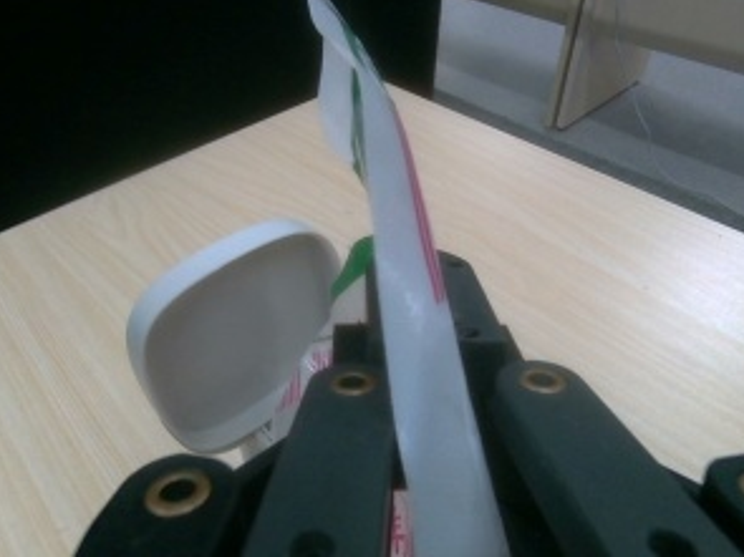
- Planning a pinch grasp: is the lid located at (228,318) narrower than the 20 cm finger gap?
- Yep
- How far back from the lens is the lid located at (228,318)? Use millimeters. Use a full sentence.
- In camera coordinates, the lid located at (228,318) has a depth of 168 mm.
